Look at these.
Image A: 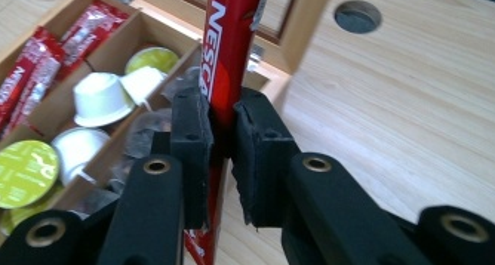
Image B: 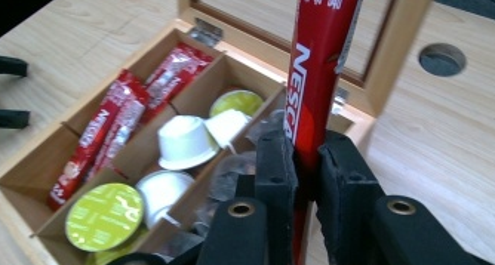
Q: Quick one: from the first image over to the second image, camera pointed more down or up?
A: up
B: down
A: A
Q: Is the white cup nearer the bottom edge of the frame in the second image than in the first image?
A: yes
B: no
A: A
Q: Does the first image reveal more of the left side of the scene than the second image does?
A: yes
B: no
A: B
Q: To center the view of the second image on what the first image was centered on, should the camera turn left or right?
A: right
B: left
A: A
